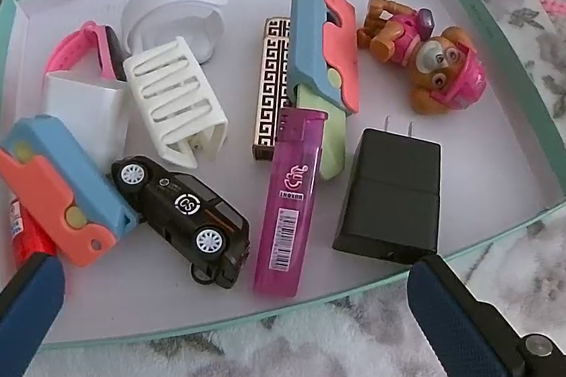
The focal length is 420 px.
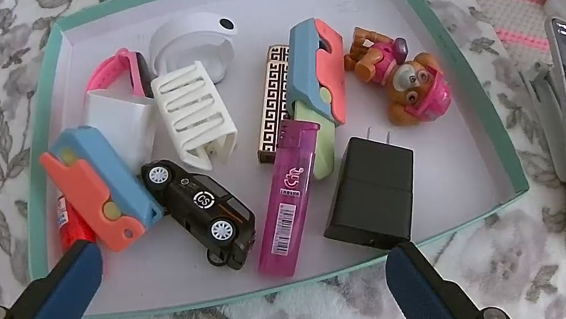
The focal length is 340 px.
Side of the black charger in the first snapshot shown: right.
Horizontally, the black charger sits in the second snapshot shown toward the right.
